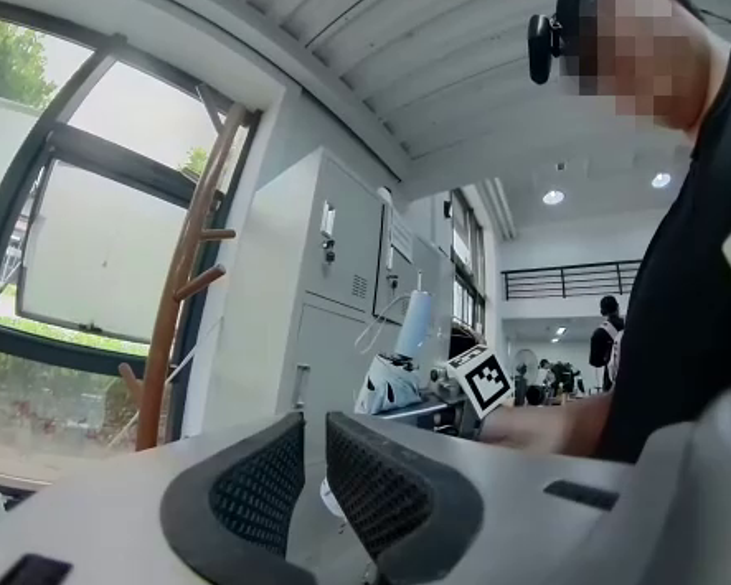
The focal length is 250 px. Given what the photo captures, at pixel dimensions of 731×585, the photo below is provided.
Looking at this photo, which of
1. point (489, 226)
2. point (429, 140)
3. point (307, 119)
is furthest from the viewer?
point (489, 226)

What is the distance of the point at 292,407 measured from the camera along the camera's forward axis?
56.6 centimetres

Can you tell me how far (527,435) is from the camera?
0.293 metres

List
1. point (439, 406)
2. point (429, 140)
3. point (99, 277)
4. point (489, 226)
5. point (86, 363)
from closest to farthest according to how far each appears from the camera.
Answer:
1. point (439, 406)
2. point (86, 363)
3. point (99, 277)
4. point (429, 140)
5. point (489, 226)

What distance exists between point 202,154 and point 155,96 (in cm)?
47.2

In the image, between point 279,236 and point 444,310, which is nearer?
point 279,236

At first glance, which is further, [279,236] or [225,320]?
[225,320]

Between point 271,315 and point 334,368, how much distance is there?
0.767 ft

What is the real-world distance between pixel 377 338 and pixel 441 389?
1.766 ft

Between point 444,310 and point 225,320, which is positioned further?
point 444,310

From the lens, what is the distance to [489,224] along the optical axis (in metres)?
7.040

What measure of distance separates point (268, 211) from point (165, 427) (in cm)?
116.0

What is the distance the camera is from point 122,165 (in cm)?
72.3

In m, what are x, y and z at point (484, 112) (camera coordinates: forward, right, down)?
(1.629, 0.950, -1.339)

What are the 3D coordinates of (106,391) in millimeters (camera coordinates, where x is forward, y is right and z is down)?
(755, -1222, 495)

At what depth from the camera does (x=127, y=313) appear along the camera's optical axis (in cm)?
95.2

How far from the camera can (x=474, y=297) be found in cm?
578.7

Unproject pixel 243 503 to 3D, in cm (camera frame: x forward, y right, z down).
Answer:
(6.2, -3.8, 7.2)

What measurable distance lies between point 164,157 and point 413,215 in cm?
211.2

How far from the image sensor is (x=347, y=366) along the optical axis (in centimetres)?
73.7

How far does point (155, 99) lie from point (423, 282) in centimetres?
181.3

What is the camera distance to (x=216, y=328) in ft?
2.793

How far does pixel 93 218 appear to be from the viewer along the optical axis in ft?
2.393
